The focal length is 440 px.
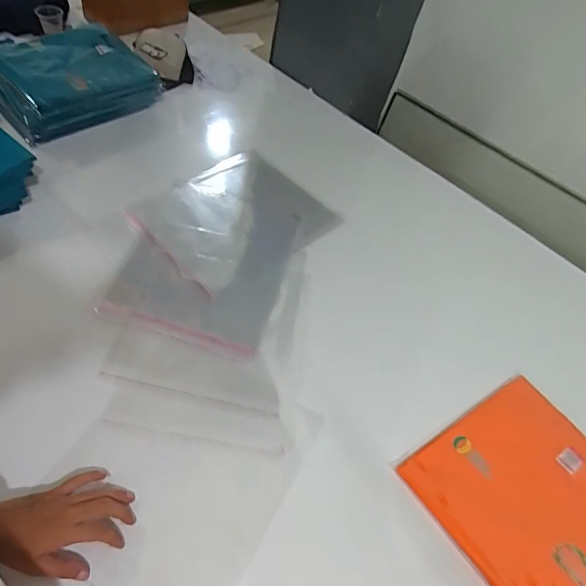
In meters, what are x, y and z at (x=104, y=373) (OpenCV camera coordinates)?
(-0.309, 0.132, 0.684)

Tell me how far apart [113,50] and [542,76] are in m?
1.115

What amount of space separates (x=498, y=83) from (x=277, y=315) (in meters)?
0.958

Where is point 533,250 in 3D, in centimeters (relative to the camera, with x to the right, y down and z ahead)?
(49.7, -8.4, 100.3)

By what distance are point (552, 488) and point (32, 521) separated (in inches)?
29.75

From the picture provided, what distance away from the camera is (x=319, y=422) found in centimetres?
73.3

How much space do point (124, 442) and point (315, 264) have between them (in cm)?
50.7

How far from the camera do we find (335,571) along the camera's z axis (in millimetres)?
581

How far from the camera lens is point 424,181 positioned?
3.801 ft

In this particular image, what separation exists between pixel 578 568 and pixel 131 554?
0.618 m

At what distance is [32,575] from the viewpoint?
1.570 feet

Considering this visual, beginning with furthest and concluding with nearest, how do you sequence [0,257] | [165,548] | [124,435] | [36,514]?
[0,257], [124,435], [165,548], [36,514]

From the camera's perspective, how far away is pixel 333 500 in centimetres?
64.6

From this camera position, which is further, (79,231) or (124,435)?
(79,231)

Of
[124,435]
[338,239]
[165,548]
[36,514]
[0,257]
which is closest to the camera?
[36,514]

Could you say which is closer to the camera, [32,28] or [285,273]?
[285,273]

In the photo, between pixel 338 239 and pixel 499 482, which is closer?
pixel 499 482

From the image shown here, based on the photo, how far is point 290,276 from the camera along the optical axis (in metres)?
0.909

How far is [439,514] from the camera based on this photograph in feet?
2.204

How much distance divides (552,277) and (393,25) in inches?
36.31

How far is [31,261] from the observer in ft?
2.678

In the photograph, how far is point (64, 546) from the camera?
49.7 centimetres

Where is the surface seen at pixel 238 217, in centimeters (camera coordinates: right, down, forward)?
(-12.3, -16.1, 97.0)
